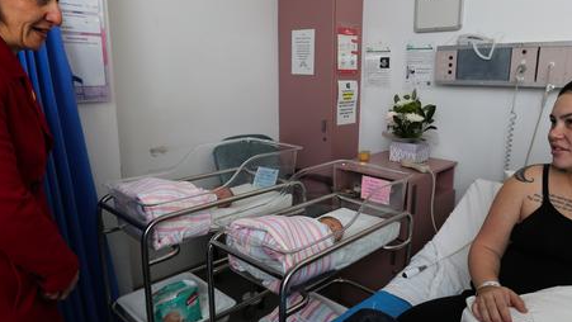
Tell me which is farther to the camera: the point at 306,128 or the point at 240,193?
the point at 306,128

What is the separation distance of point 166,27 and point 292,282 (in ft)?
5.25

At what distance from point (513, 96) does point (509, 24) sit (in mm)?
361

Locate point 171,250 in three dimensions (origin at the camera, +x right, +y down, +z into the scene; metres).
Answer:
(-0.52, 0.41, 1.92)

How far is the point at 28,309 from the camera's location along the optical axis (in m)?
1.09

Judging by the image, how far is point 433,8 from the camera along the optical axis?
7.14 feet

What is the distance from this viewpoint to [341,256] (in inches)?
55.7

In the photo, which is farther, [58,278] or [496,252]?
[496,252]

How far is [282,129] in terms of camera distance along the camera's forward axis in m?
2.84

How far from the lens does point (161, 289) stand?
1853 millimetres

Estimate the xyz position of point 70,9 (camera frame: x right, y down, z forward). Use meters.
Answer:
(-0.87, -0.62, 1.66)

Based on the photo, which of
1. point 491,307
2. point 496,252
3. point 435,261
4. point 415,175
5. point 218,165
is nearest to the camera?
point 491,307

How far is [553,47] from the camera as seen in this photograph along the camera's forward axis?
1.76 meters

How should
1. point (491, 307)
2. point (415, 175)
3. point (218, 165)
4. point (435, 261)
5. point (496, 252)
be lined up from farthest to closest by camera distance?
point (218, 165) > point (415, 175) > point (435, 261) > point (496, 252) > point (491, 307)

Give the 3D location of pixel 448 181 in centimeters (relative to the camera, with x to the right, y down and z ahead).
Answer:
(94, 12, 228)

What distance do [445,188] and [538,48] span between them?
87 centimetres

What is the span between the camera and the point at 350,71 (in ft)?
8.28

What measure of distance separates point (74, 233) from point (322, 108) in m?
1.49

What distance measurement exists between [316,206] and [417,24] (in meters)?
1.24

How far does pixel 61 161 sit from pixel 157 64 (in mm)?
798

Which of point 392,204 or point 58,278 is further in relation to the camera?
point 392,204

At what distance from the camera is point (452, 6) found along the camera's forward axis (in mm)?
2099

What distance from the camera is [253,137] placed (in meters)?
2.52
